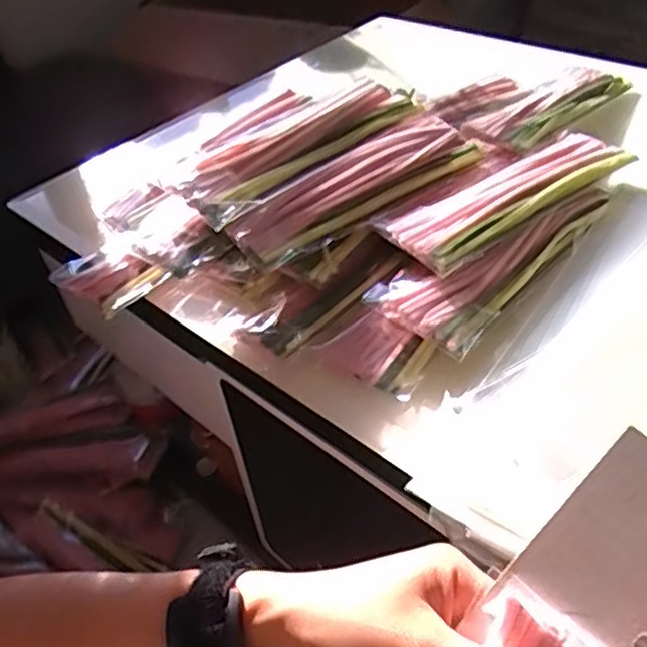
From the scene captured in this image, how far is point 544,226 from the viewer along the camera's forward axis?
2.098 feet

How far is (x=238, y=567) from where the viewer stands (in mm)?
297

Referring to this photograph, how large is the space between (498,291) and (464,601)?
1.156 feet

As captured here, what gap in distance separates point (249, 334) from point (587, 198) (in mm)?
380

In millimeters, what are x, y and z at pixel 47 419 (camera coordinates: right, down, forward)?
(-458, 159, 1081)

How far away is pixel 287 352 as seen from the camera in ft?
1.873

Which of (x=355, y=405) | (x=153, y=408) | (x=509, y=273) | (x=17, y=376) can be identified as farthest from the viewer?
(x=17, y=376)

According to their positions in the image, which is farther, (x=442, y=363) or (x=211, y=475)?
(x=211, y=475)

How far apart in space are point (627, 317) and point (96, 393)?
0.840 m

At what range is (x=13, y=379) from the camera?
127.1 centimetres

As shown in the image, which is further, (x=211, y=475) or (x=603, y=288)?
(x=211, y=475)

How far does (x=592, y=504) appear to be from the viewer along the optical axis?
0.856 feet

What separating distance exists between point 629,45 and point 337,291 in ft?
5.087

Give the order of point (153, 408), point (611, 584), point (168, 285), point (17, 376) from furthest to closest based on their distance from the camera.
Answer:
point (17, 376) → point (153, 408) → point (168, 285) → point (611, 584)

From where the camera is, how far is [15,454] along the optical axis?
1087 millimetres

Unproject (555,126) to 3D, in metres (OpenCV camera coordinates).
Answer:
(0.281, -0.239, 0.790)

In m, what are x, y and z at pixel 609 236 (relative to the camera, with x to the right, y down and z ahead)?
(0.282, -0.085, 0.642)

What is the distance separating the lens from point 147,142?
1053mm

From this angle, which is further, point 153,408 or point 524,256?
point 153,408

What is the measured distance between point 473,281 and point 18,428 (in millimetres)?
843

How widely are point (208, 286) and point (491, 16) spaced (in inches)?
63.22

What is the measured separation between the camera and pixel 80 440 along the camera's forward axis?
1076 millimetres

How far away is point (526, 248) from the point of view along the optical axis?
2.028 ft
